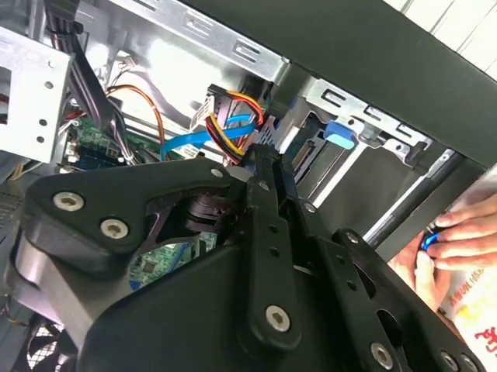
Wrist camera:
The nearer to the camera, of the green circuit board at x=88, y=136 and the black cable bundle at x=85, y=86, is the black cable bundle.
